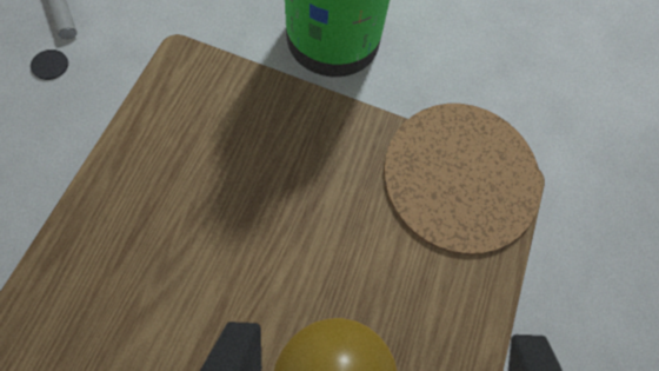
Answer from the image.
[INFO] lateral and vertical gripper move to the coin at x=50, y=64: 20.0 centimetres to the left / 6.4 centimetres up
[INFO] the battery at x=58, y=6 distance from fingertips: 29.6 centimetres
[INFO] lateral correction for the coaster at x=461, y=178: right
[INFO] the spot at x=439, y=309 left/right of gripper: right
